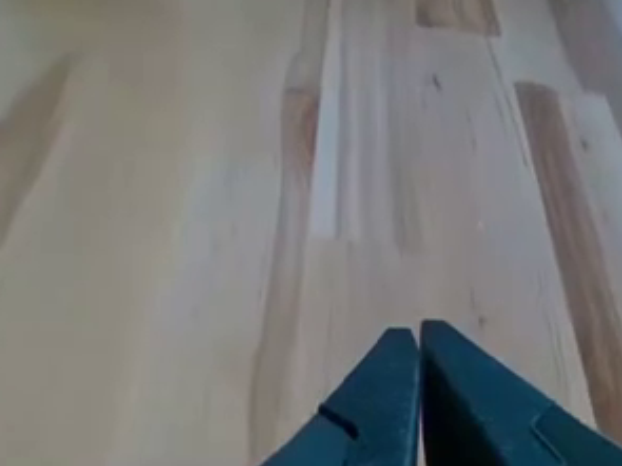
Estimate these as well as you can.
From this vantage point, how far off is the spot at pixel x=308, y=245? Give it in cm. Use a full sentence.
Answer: The z-distance from the camera to the spot at pixel x=308, y=245 is 23.0 cm.
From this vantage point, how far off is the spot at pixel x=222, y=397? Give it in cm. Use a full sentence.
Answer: Seen from the camera, the spot at pixel x=222, y=397 lies at a depth of 18.8 cm.
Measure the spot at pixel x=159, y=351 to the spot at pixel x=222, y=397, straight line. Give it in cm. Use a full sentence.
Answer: The real-world distance between the spot at pixel x=159, y=351 and the spot at pixel x=222, y=397 is approximately 2.3 cm.
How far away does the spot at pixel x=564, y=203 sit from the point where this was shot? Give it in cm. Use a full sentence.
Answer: The z-distance from the camera to the spot at pixel x=564, y=203 is 25.6 cm.
